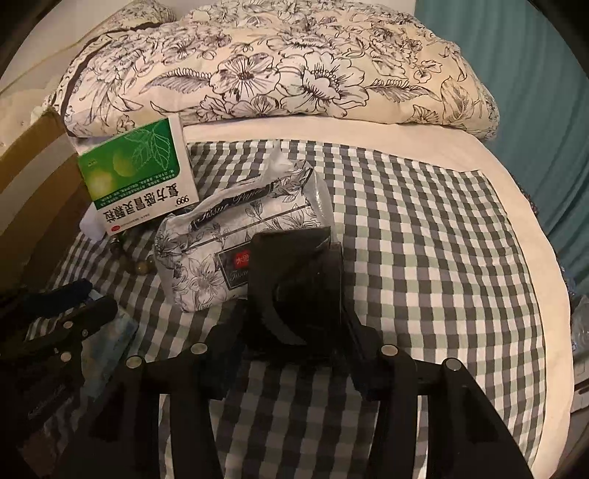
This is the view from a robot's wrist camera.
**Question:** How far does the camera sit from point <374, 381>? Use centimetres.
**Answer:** Roughly 6.6 centimetres from the viewpoint.

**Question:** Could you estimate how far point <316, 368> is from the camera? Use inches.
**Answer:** It's roughly 4.6 inches from the lens.

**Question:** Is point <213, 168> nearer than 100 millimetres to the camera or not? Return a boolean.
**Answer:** false

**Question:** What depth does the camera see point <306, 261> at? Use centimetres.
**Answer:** It's 12.0 centimetres away.

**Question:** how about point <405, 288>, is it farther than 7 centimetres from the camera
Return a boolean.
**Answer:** true

